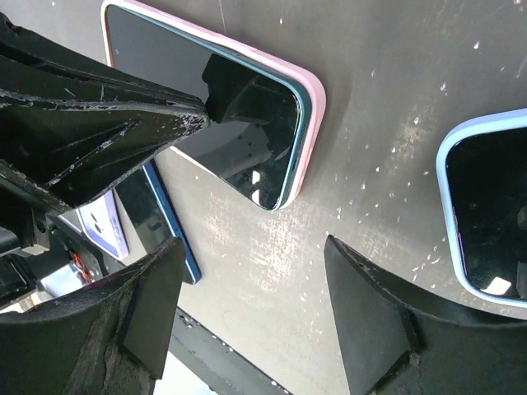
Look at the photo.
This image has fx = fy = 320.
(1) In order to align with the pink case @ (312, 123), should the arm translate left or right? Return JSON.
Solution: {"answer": "right"}
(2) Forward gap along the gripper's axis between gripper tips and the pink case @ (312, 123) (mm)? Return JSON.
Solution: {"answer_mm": 35}
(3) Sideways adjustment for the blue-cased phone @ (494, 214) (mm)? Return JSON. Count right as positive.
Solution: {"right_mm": 86}
